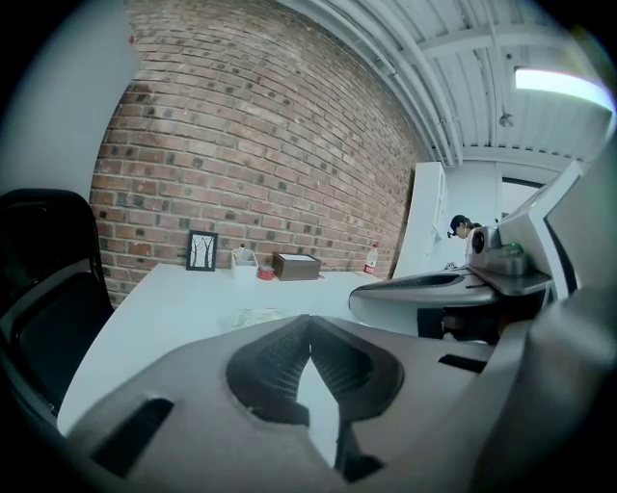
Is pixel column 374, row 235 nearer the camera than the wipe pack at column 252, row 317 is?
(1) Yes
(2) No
(2)
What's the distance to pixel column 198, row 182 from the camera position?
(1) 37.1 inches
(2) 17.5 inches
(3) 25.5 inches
(2)
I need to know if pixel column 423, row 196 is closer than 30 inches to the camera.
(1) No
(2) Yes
(1)
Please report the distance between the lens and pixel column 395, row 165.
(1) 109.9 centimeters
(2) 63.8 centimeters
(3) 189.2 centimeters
(1)
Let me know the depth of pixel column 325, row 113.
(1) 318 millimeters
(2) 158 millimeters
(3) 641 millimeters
(3)
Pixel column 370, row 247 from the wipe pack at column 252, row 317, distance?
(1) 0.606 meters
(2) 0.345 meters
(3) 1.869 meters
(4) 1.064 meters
(4)
